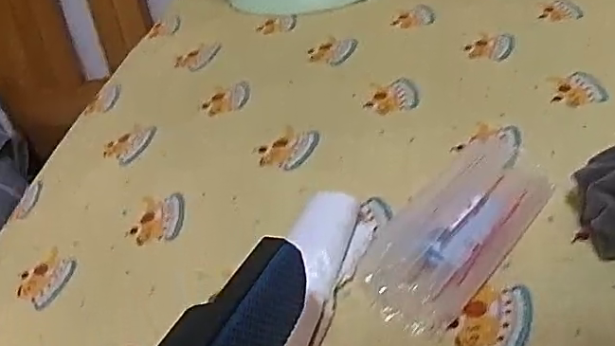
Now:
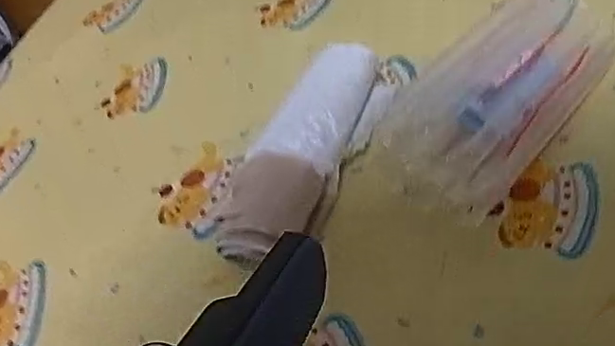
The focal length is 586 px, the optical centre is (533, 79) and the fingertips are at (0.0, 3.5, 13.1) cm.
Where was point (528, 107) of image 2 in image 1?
[476, 245]
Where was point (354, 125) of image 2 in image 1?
[343, 259]
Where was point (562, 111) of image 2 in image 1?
[504, 245]
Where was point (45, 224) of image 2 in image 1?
[93, 333]
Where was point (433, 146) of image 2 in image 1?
[404, 277]
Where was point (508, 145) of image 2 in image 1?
[461, 275]
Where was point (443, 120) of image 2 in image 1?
[412, 257]
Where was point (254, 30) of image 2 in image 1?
[254, 171]
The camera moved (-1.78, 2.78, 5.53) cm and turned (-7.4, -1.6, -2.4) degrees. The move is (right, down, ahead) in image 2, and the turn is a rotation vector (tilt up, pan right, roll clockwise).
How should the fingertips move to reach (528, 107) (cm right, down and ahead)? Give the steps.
In image 1: (476, 245)
Lens distortion: too large to triangulate
Estimated depth ≈ 19.2 cm
Right of the camera = (x - centre x) * depth / focal length = (528 - 533) * 19.2 / 586 = -0.2 cm
Down from the camera = (y - centre y) * depth / focal length = (107 - 79) * 19.2 / 586 = 0.9 cm
Offset = (right, down, depth) - fingertips = (-0.2, 0.9, 19.2) - (0.0, 3.5, 13.1) = (-0.2, -2.6, 6.1) cm
If I closed now, would that point be between the fingertips? no
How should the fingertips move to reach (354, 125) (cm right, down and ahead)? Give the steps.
In image 1: (343, 259)
Lens distortion: too large to triangulate
Estimated depth ≈ 19.4 cm
Right of the camera ≈ -6.1 cm
Down from the camera ≈ 1.6 cm
Offset = (right, down, depth) - fingertips = (-6.1, 1.6, 19.4) - (0.0, 3.5, 13.1) = (-6.1, -1.9, 6.3) cm
If I closed now, would that point be between the fingertips? no
